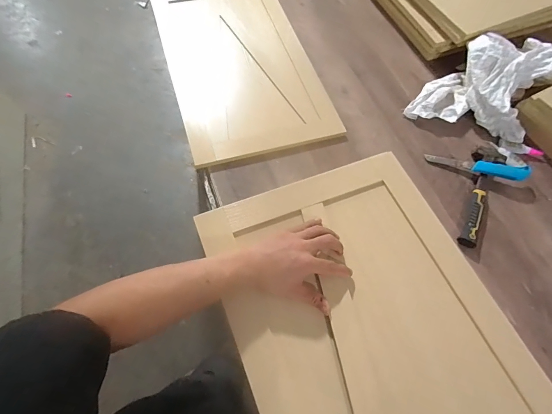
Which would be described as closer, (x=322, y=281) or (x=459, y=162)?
(x=322, y=281)

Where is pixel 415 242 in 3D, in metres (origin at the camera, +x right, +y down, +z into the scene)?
(0.230, 0.060, 0.510)

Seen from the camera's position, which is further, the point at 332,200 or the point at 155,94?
the point at 155,94

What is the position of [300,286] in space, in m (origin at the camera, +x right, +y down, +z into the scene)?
(0.034, 0.112, 0.424)

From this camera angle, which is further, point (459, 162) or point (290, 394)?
point (459, 162)

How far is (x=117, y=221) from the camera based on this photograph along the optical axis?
1585 millimetres

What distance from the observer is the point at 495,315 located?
1.559ft

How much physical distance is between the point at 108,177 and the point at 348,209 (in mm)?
1623

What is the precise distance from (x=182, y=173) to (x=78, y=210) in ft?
1.909

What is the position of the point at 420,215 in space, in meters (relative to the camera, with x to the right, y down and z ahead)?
(0.249, 0.015, 0.533)

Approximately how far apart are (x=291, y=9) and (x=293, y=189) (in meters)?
0.726

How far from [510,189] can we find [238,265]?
0.740 metres

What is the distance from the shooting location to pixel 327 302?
43.7 centimetres

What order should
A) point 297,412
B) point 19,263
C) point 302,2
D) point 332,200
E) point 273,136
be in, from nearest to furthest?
1. point 297,412
2. point 332,200
3. point 273,136
4. point 302,2
5. point 19,263

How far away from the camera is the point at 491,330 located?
1.513 ft

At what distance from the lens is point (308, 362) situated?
1.343ft

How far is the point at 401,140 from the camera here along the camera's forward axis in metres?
0.799

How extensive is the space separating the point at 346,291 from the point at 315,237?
97 mm

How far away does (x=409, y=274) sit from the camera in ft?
1.598

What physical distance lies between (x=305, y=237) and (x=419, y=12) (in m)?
0.872

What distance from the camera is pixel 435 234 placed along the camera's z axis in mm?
520

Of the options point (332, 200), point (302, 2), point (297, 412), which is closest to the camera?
point (297, 412)

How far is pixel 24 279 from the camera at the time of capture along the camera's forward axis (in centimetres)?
132.7
